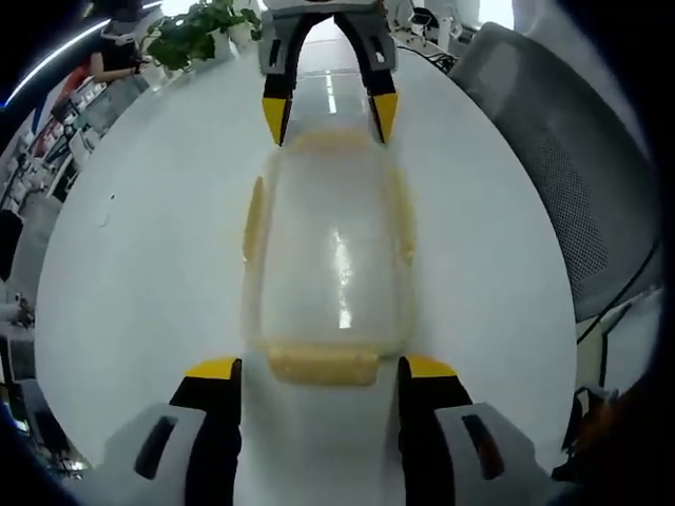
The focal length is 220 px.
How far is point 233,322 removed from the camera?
148 millimetres

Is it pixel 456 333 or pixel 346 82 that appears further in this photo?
pixel 346 82

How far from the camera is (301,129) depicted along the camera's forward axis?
0.216 m

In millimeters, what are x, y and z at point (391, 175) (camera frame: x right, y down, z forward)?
(50, -68, 178)

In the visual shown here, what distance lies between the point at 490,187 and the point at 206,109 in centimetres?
44.3

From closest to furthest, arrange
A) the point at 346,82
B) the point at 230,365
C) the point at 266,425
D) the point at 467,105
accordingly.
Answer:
the point at 230,365 → the point at 266,425 → the point at 467,105 → the point at 346,82

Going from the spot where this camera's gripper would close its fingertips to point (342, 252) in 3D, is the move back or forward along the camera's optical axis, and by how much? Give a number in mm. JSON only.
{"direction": "forward", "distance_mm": 33}

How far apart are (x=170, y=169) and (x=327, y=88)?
0.814 feet

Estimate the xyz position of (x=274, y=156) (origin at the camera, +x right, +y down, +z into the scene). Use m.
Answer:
(-0.058, -0.099, 0.203)

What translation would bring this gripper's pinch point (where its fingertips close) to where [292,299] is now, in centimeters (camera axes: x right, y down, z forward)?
(-2.5, -2.0, 2.5)

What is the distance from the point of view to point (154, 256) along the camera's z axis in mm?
181

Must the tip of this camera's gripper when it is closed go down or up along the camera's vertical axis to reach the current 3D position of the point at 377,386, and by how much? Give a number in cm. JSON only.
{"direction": "down", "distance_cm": 3.2}

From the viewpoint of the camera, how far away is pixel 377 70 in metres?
0.135

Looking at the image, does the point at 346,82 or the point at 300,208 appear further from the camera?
the point at 346,82

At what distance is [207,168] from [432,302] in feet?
0.858

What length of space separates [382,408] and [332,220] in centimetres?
13.7

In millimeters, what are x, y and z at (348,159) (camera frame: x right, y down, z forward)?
(14, -86, 189)

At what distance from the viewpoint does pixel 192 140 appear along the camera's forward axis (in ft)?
0.822

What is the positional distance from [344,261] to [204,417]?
0.126 metres

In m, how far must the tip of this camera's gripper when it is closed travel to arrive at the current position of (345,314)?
0.024

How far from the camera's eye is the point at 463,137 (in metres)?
0.191

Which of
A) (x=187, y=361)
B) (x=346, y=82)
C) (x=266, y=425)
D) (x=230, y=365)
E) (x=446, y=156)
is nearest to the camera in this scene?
(x=230, y=365)

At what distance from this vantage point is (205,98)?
0.319 m

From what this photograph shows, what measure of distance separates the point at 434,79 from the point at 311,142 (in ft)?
0.865

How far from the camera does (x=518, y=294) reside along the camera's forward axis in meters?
0.128

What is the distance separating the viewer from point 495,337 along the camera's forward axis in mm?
121

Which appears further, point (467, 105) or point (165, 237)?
point (467, 105)
